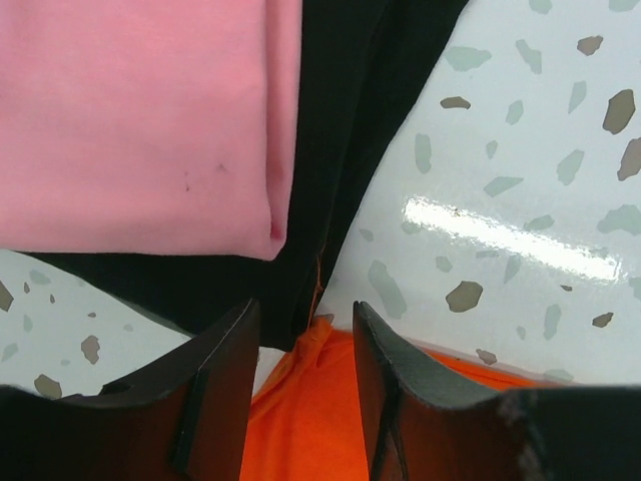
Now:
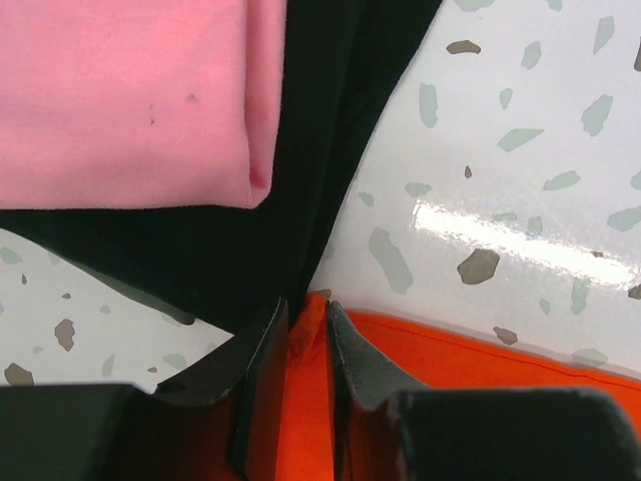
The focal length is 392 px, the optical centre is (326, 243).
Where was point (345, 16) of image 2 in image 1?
[351, 86]
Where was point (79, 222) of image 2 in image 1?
[114, 260]
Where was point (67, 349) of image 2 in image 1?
[93, 362]
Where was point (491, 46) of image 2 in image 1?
[479, 103]
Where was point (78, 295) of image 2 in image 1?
[103, 314]
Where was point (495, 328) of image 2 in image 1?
[477, 350]
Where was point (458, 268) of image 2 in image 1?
[446, 297]
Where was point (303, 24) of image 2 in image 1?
[315, 92]
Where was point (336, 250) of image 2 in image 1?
[338, 279]
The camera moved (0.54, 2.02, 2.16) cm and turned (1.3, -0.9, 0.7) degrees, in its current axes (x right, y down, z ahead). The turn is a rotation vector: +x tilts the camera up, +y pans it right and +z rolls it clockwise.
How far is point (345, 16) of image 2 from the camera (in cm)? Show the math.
Match in image 1: (351, 86)
Lens distortion: small
Without the rotation = (351, 86) rotated by (-1.3, 0.9, -0.7) degrees = (355, 96)
Disparity in y = 96 - 16 = 80 px
Pixels from centre = 96 - 243 = -147 px
Depth = (focal length × move down - pixels from centre × move ahead) / disparity = (392 × 2.02 - (-147) × 2.16) / 80 = (791.84 - (-317.52)) / 80 = 1109.36 / 80 = 13.9 cm
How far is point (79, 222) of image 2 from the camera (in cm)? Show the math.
Match in image 1: (114, 260)
Lens distortion: small
Without the rotation = (114, 260) rotated by (-1.3, 0.9, -0.7) degrees = (122, 271)
Disparity in y = 271 - 222 = 49 px
Pixels from centre = 271 - 243 = 28 px
Depth = (focal length × move down - pixels from centre × move ahead) / disparity = (392 × 2.02 - 28 × 2.16) / 49 = (791.84 - 60.48) / 49 = 731.36 / 49 = 14.9 cm
